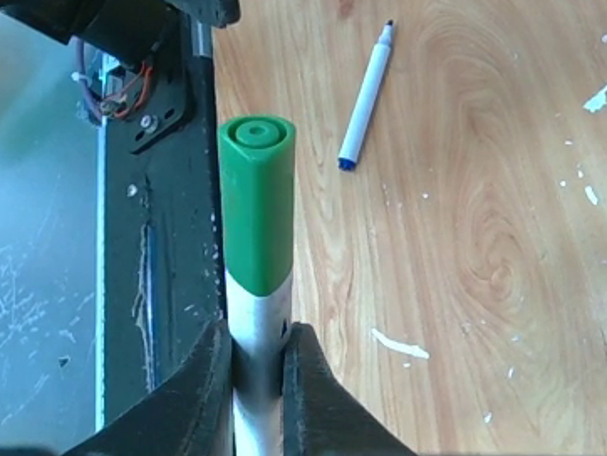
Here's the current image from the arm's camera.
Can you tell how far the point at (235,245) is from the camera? Roughly 11.0 centimeters.
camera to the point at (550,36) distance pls I'd estimate 30.1 centimeters.
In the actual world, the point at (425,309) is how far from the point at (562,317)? I get 6.3 centimeters.
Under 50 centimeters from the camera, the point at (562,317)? yes
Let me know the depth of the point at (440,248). I'd say 30.7 centimeters.
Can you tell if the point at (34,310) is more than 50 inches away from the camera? no
